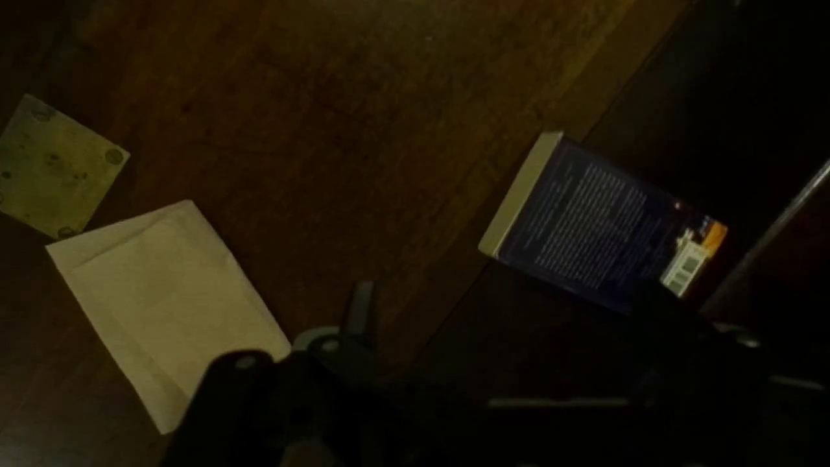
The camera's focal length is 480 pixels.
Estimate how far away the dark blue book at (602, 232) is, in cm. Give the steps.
Physical size ≈ 10.0 cm
Edges: (569, 292), (634, 176)
Size in pixels = √((634 - 569)² + (292 - 176)²) = 133 px
Depth = focal length × physical size / size in pixels = 480 × 10.0 / 133 = 36.1 cm
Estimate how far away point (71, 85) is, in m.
0.29
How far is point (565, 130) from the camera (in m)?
0.37
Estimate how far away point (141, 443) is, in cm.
37.4
